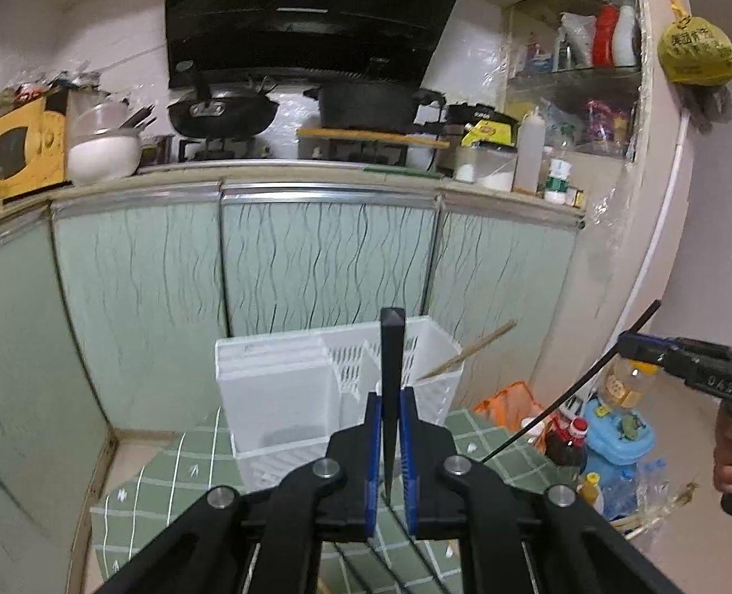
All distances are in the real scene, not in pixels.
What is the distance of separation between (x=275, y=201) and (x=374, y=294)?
11.70 inches

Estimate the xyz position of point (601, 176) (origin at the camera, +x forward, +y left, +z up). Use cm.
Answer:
(68.8, -61.3, 33.6)

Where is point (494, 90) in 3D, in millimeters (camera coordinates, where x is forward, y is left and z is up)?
(1117, -503, 856)

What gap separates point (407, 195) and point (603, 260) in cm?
53.9

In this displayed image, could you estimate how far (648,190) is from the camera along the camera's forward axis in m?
0.578

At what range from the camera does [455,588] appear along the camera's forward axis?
0.239m

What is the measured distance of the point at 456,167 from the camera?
32.98 inches

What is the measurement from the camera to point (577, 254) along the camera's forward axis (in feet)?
2.649

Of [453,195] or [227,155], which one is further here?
[227,155]

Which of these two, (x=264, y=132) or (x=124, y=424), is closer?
(x=124, y=424)

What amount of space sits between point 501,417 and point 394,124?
32.00 inches

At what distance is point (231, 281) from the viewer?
67.3 centimetres

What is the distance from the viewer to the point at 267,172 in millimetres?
608

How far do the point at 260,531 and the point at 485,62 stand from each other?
1506 mm

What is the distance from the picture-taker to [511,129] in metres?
0.905

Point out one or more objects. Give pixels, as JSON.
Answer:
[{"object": "wooden chopstick", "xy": [468, 350]}]

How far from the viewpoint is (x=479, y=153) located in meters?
0.765

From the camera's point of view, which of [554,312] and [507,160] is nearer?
[507,160]
